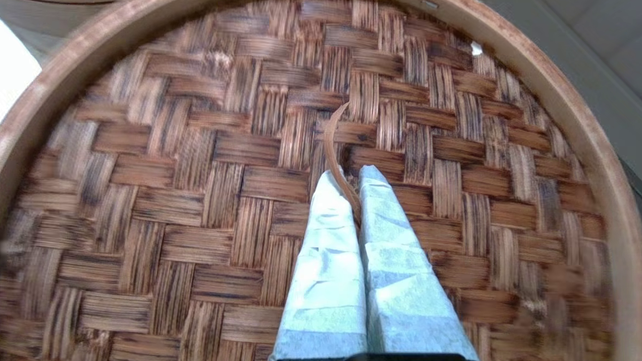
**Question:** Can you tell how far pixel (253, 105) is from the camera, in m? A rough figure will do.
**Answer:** around 0.15 m

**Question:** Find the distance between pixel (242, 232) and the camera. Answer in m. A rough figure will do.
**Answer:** around 0.14 m

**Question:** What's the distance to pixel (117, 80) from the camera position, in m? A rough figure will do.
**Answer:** around 0.15 m

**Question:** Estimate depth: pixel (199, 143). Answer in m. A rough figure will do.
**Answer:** around 0.15 m

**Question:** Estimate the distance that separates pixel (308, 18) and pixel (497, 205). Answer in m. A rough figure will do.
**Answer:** around 0.12 m

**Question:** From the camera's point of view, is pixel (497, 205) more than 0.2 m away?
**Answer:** no

